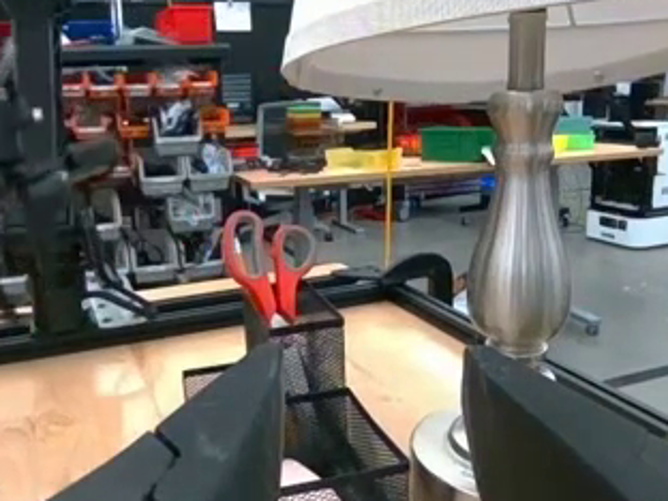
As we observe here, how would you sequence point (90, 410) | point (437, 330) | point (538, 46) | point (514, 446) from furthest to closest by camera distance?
point (437, 330), point (90, 410), point (538, 46), point (514, 446)

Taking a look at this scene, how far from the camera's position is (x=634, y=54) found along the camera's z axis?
43.8cm

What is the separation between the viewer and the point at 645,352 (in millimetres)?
2783

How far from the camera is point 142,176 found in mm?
2247

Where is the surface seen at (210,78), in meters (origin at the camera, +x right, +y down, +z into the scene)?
(-0.412, -0.573, 2.287)

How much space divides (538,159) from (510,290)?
0.238 ft

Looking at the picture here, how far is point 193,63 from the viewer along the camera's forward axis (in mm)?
2293

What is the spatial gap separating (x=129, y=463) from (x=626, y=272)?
160.13 inches

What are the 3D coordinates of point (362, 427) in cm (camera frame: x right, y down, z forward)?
(1.7, 11.0, 43.3)

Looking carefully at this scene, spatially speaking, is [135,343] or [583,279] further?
[583,279]

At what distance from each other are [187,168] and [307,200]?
0.640 m

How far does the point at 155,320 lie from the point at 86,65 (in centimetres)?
175.8

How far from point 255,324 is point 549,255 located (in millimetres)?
226

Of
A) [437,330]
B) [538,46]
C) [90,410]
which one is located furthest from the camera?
[437,330]

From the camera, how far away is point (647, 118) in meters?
4.613

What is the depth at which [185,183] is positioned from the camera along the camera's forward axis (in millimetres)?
2264

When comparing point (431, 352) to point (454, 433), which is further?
point (431, 352)

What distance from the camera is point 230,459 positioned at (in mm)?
67

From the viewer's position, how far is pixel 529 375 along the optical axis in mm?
93

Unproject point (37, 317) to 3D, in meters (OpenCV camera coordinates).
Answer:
(-0.298, 0.068, 0.681)

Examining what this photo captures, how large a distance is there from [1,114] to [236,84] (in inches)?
139.89

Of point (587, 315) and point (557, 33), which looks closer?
point (557, 33)

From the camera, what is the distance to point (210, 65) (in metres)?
2.316
